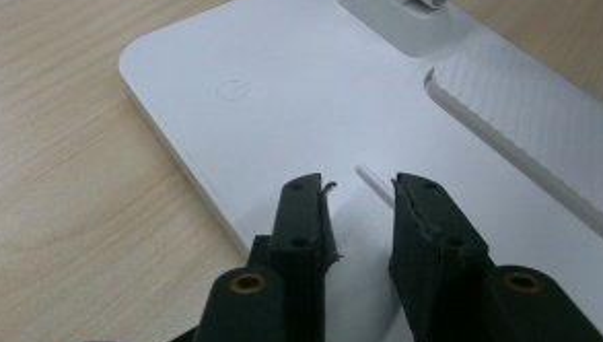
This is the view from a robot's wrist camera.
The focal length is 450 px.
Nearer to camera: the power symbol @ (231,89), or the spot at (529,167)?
The spot at (529,167)
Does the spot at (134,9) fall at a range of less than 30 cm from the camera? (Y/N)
Y
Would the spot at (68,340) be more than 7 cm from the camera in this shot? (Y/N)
Y
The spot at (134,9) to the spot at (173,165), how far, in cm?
9.1 cm
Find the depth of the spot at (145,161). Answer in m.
0.145 m
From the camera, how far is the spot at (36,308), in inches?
4.5 in
